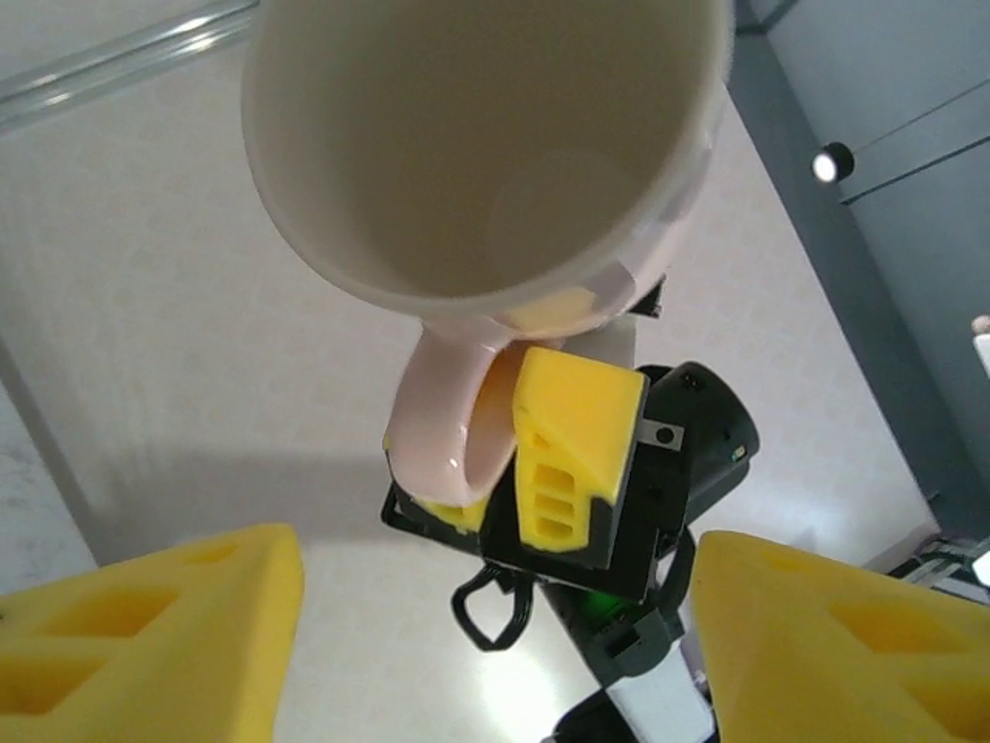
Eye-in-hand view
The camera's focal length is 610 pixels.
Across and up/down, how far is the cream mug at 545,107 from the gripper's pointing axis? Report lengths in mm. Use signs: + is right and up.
(10, 55)
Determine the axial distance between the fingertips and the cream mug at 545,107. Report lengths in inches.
3.7
